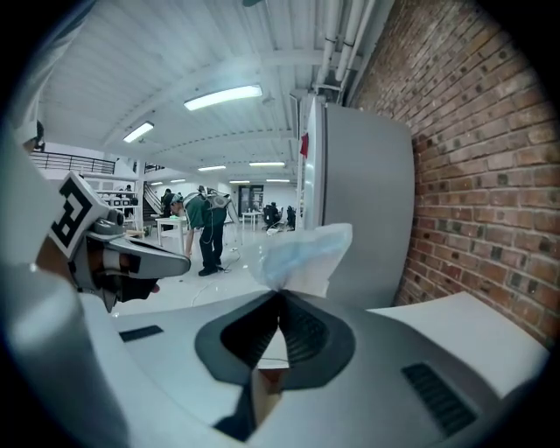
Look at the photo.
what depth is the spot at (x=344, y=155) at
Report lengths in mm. approx. 500 millimetres
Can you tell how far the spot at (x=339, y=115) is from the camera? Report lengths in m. approx. 0.476 metres
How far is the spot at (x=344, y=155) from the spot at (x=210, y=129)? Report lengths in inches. approx. 141.5 inches
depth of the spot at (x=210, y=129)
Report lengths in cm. approx. 260.9 centimetres
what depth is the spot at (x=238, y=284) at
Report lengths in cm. approx. 161.1 centimetres
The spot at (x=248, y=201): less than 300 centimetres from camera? no
